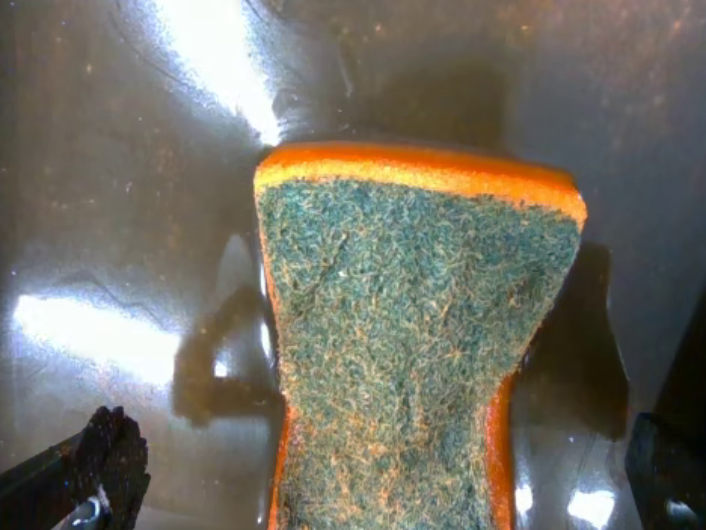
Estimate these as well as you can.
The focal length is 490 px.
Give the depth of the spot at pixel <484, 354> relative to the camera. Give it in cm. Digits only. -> 9.2
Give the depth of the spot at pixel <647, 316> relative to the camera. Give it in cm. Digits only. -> 10.0
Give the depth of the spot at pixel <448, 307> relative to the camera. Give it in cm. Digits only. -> 8.8
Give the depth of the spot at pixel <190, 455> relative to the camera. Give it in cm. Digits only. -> 12.5
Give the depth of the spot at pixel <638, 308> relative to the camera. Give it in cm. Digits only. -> 10.0
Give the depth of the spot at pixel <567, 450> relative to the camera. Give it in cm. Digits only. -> 11.0
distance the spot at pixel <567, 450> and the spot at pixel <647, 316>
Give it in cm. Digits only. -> 3.6
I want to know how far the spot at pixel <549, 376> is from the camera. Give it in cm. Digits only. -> 10.6
